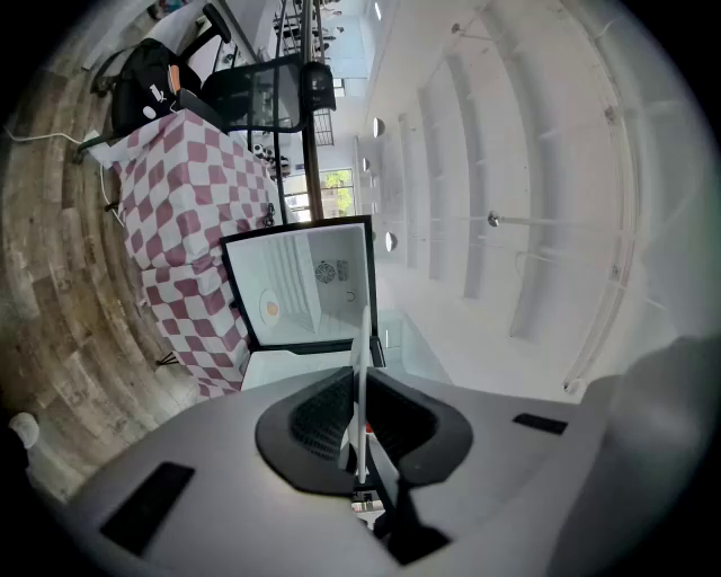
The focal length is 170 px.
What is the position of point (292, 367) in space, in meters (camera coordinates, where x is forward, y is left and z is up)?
(0.482, 0.212, -0.253)

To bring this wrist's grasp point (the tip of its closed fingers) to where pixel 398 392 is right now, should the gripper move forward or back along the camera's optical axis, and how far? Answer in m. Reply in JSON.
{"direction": "back", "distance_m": 0.035}

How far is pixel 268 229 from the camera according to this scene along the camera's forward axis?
1.396 ft

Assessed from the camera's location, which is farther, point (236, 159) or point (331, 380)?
point (236, 159)

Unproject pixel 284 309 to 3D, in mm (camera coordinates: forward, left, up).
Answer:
(734, 345, -101)

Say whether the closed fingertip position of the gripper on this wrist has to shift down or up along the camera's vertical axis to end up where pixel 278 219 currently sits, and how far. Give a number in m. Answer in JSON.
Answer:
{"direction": "up", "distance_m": 0.481}

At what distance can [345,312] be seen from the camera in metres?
0.718

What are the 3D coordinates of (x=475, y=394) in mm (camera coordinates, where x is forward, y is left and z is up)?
(63, -55, -51)

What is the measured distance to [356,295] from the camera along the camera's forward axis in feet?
2.443

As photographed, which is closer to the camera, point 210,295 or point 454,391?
point 454,391

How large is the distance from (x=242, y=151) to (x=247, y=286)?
59.1 centimetres

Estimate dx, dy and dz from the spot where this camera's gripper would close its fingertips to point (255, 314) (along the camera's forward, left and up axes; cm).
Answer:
(43.5, 38.1, -4.5)

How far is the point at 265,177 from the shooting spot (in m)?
0.764

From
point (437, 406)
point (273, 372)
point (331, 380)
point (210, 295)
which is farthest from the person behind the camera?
point (273, 372)

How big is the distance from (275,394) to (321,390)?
0.023 meters

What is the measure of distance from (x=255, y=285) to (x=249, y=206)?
1.195 feet

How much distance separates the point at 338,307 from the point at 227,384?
55.8 centimetres

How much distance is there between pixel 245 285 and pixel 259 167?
25.75 inches

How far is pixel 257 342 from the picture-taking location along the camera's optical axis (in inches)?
21.79

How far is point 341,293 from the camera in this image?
2.408 ft

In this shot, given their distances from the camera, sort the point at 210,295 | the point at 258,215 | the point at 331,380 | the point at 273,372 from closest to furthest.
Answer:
the point at 331,380
the point at 210,295
the point at 273,372
the point at 258,215

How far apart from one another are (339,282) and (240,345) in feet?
1.476

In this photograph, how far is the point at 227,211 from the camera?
0.472m

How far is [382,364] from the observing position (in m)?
0.480

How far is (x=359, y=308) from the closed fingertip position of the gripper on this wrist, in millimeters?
632

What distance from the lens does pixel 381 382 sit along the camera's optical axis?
0.281 ft
